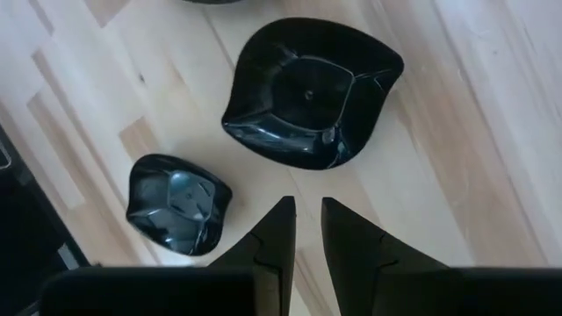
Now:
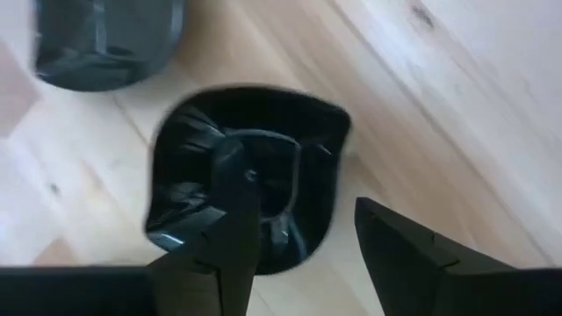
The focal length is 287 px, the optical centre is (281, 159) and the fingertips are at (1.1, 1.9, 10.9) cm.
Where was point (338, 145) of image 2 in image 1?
[390, 84]
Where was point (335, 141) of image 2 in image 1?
[387, 80]
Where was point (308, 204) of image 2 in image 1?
[356, 123]
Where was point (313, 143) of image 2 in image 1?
[367, 77]
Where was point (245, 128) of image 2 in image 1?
[313, 55]
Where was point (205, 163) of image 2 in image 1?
[275, 78]
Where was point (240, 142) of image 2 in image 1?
[306, 65]
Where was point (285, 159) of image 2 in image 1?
[341, 85]
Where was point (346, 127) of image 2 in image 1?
[398, 70]
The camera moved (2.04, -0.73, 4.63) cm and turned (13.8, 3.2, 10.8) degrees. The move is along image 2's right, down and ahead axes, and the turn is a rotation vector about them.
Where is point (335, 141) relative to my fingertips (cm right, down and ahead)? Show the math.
Same point in image 1: (387, 80)
Lens distortion: small
Without the rotation = (387, 80) rotated by (-13.8, -3.2, -10.8) degrees = (356, 136)
Disparity in x = 356 - 335 = 21 px
Pixels from centre = 356 - 281 = 75 px
Depth = (focal length * move right - pixels from centre * move ahead) / disparity = (287 * 2.04 - 75 * 4.63) / 21 = (585.48 - 347.25) / 21 = 238.23 / 21 = 11.3 cm
Right of the camera = (x - centre x) * depth / focal length = (335 - 281) * 11.3 / 287 = 2.1 cm
Down from the camera = (y - centre y) * depth / focal length = (141 - 159) * 11.3 / 287 = -0.7 cm
From the fingertips = (right, down, depth) - fingertips = (2.1, -0.7, 11.3) - (1.1, 1.9, 10.9) = (1.0, -2.6, 0.4) cm
Is that point where the fingertips would close? no
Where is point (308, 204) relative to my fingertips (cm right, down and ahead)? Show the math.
Same point in image 1: (356, 123)
Lens distortion: small
Without the rotation = (356, 123) rotated by (-13.8, -3.2, -10.8) degrees = (337, 180)
Disparity in x = 337 - 308 = 29 px
Pixels from centre = 337 - 281 = 56 px
Depth = (focal length * move right - pixels from centre * move ahead) / disparity = (287 * 2.04 - 56 * 4.63) / 29 = (585.48 - 259.28) / 29 = 326.2 / 29 = 11.2 cm
Right of the camera = (x - centre x) * depth / focal length = (308 - 281) * 11.2 / 287 = 1.1 cm
Down from the camera = (y - centre y) * depth / focal length = (204 - 159) * 11.2 / 287 = 1.8 cm
From the fingertips = (right, down, depth) - fingertips = (1.1, 1.8, 11.2) - (1.1, 1.9, 10.9) = (0.0, -0.1, 0.3) cm
Is that point where the fingertips would close? yes
